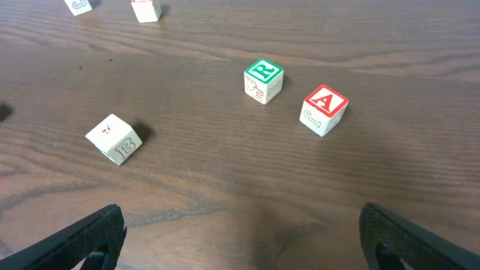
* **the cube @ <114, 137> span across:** 3.9 cm
